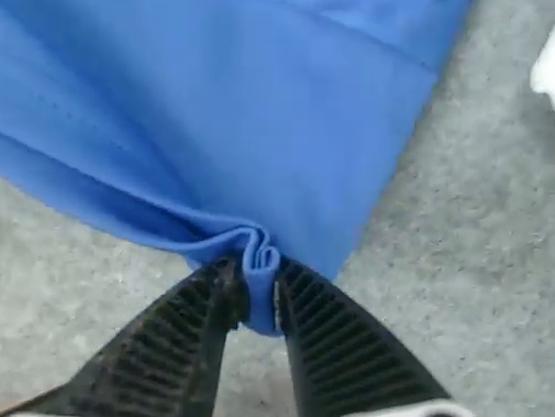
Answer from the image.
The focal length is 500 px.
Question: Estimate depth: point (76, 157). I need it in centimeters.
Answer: 14.6 cm

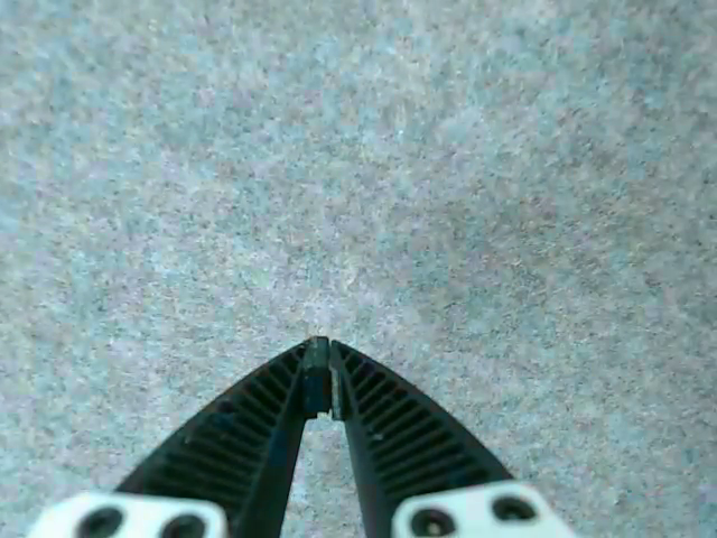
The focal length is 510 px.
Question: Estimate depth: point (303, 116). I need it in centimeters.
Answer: 14.8 cm

